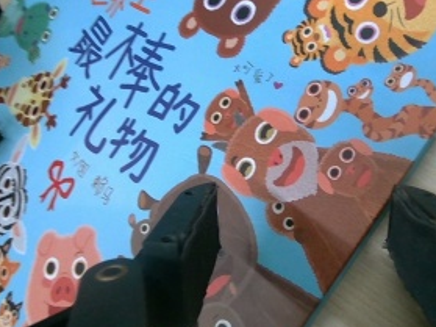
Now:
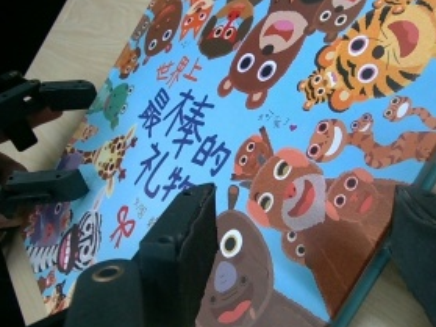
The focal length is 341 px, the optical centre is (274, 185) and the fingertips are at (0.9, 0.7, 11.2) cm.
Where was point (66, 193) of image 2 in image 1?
out of view
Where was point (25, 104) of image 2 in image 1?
out of view
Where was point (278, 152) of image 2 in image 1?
[260, 112]
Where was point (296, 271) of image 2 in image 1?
[283, 245]
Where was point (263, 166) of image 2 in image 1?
[241, 127]
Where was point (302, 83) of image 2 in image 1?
[288, 33]
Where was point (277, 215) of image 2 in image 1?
[260, 183]
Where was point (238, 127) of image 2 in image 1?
[208, 77]
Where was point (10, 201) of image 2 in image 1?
out of view
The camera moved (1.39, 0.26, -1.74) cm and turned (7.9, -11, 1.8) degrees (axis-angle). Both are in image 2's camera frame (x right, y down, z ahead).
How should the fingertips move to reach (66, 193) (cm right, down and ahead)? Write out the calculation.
In image 1: out of view, so can't triangulate
Estimated depth ≈ 21.3 cm
Right of the camera = (x - centre x) · depth / focal length = (66 - 274) · 21.3 / 341 = -13.0 cm
Down from the camera = (y - centre y) · depth / focal length = (193 - 185) · 21.3 / 341 = 0.5 cm
Offset = (right, down, depth) - fingertips = (-13.0, 0.5, 21.3) - (0.9, 0.7, 11.2) = (-13.9, -0.2, 10.1) cm
Between the fingers? no
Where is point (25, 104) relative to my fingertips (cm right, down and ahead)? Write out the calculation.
In image 1: out of view, so can't triangulate
Estimated depth ≈ 25.9 cm
Right of the camera ≈ -19.1 cm
Down from the camera ≈ -6.3 cm
Offset = (right, down, depth) - fingertips = (-19.1, -6.3, 25.9) - (0.9, 0.7, 11.2) = (-20.0, -7.0, 14.7) cm
Between the fingers? no
